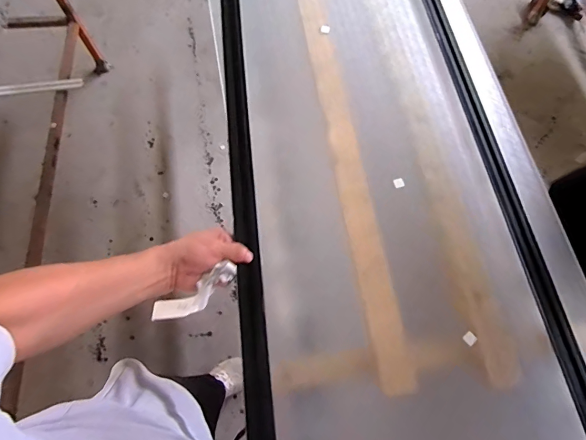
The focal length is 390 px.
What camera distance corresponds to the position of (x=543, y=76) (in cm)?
177.2

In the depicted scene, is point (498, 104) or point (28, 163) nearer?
point (498, 104)

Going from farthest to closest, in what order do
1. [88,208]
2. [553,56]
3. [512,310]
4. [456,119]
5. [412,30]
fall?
[553,56], [88,208], [412,30], [456,119], [512,310]

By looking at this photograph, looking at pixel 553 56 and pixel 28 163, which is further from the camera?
pixel 553 56

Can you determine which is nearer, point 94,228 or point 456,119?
point 456,119

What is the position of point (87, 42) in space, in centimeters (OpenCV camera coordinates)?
(-88.9, -76.6, 169.6)

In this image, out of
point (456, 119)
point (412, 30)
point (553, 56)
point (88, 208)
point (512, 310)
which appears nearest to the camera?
point (512, 310)

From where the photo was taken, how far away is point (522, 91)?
183.5 centimetres

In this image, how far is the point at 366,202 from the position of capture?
76.4 centimetres

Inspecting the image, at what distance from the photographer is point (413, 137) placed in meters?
0.79

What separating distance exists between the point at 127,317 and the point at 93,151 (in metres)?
0.74

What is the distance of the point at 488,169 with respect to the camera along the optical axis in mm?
754

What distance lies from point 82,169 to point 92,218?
21.1 cm

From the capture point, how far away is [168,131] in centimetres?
178.8

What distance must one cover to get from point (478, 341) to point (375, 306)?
178 mm

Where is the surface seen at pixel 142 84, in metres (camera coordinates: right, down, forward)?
(-0.706, -0.635, 1.836)

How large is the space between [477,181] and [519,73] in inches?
56.54

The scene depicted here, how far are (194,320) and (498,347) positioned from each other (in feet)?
3.62

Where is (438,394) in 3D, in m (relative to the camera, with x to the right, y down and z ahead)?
(0.248, 0.297, 0.667)

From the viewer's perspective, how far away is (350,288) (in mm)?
712

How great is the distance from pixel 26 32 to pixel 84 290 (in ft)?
6.67

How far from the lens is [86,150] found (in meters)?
1.71

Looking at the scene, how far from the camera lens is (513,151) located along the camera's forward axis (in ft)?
2.51
